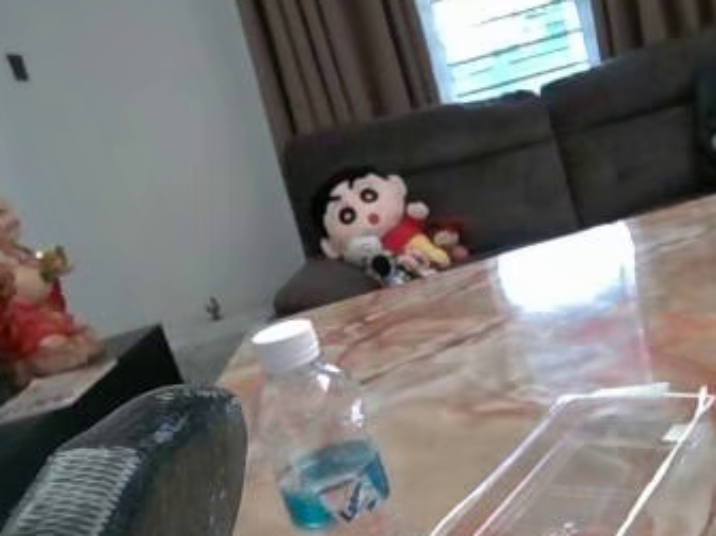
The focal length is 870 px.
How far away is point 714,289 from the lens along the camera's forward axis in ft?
2.320

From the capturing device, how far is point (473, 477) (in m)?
0.504

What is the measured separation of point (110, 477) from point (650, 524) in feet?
1.241

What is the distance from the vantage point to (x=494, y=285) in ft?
3.120

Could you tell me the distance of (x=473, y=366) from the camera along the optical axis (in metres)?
0.705

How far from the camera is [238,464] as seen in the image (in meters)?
0.104

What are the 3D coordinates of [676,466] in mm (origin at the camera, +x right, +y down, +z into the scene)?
(169, 105, 442)

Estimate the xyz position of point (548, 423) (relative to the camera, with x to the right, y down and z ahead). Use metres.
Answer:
(0.122, 0.100, 0.545)

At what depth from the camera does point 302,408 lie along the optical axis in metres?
0.397

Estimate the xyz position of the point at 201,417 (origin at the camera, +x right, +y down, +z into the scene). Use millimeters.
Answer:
(-15, 15, 88)

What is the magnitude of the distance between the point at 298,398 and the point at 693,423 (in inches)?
9.33

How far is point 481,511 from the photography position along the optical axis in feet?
1.520

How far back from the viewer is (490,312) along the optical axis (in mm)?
850

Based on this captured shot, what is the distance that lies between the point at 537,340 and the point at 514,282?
0.745 feet

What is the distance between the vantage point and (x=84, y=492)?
69 millimetres
